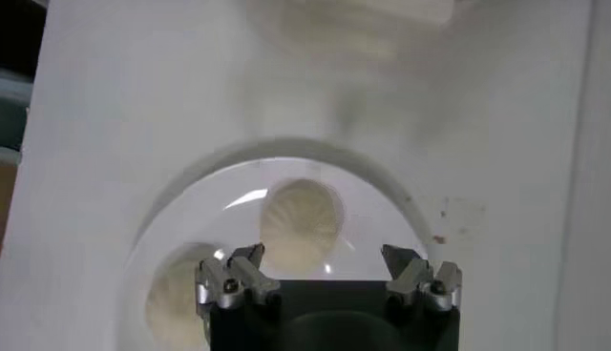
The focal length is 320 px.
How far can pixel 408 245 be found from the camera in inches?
12.89

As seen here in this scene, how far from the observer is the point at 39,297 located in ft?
1.025

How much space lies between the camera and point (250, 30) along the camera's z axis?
33.9 centimetres

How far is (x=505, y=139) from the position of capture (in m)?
0.364

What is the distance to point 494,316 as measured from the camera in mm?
356

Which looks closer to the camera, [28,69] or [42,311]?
[42,311]

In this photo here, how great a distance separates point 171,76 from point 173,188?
0.117 meters

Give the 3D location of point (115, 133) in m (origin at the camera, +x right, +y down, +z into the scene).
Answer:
(-0.200, -0.048, 0.324)

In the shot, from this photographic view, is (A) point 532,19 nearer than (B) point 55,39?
No

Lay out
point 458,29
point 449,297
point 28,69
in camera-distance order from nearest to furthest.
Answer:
point 449,297 → point 458,29 → point 28,69

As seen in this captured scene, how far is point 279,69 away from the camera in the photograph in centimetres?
34.0

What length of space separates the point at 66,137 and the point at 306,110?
24.9 cm

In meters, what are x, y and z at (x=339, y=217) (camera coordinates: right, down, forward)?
(0.032, 0.041, 0.333)

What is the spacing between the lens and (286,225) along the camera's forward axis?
0.293 metres

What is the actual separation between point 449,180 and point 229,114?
0.827 ft

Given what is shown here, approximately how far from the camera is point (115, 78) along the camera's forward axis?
32.6 centimetres

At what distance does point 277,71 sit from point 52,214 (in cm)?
27.2

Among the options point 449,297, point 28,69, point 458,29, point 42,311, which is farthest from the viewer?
point 28,69

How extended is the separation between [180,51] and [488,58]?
34.5cm

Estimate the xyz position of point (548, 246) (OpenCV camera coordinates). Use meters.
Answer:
(0.279, 0.078, 0.365)

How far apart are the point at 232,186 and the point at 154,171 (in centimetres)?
8.6

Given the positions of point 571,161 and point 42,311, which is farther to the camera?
point 571,161

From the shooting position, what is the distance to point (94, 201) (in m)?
0.320
